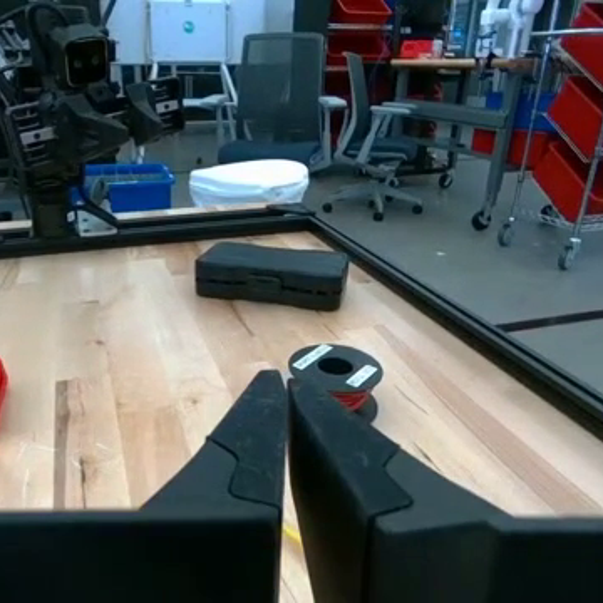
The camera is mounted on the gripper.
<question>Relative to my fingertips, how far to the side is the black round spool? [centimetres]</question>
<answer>6.7 cm to the right</answer>
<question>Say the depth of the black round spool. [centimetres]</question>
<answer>39.8 cm</answer>
